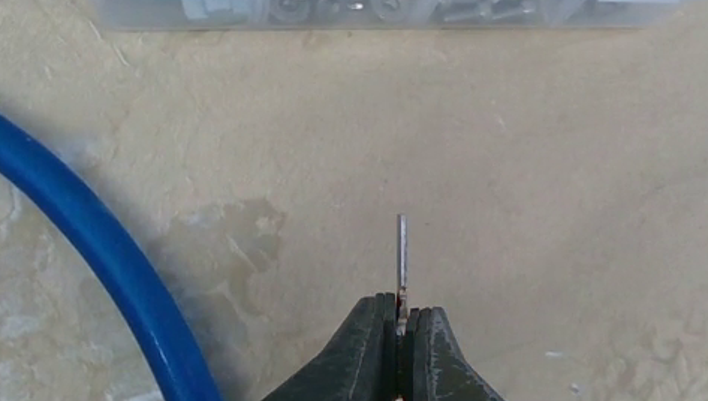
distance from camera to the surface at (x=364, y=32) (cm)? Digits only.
21.5
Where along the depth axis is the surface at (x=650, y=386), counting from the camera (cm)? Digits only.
20.5
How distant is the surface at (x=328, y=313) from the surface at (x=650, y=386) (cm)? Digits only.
11.1
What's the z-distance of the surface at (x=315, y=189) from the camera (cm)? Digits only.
20.0
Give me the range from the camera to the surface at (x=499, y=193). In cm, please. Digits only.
21.1
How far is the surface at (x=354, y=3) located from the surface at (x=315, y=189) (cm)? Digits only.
5.7
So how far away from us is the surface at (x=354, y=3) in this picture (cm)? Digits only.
19.4
